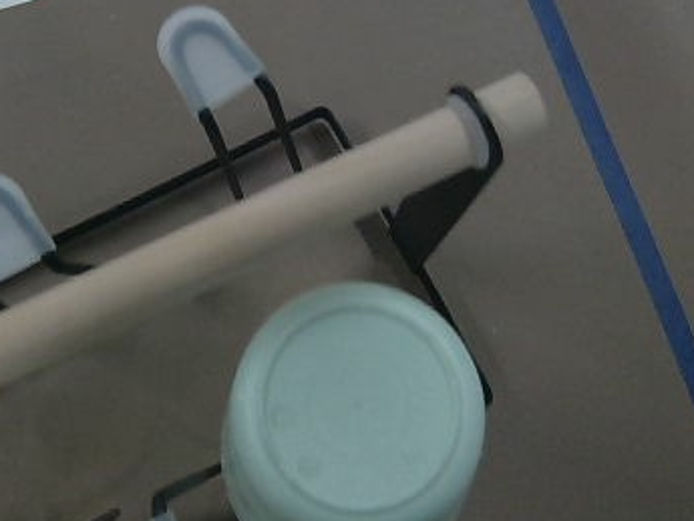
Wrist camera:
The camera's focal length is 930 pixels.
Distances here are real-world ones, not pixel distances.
**Question:** Could you work out the distance between the point at 85,69 and the point at 517,169? A rough figure will do.
**Answer:** about 188 mm

**Question:** Could you work out the distance between the point at 9,83 and the point at 590,234? A rough figure will do.
**Answer:** about 251 mm

**Question:** Could you work out the distance between the point at 393,107 and the point at 260,244? A rough figure will do.
**Answer:** about 208 mm

**Question:** So how far away from us is the point at 9,83 in this picture? A rough figure will do.
**Answer:** about 386 mm

**Question:** Find the depth of the point at 590,234. A rough figure will do.
**Answer:** about 388 mm

**Question:** The point at 393,107 is how far from the camera? A rough figure will do.
**Answer:** about 393 mm

**Question:** Give me the range from the camera to the point at 517,169. A rough figure will do.
**Answer:** about 391 mm

**Question:** Would you say the point at 133,25 is behind the point at 260,244, depth-wise, from the camera's view?
**Answer:** yes

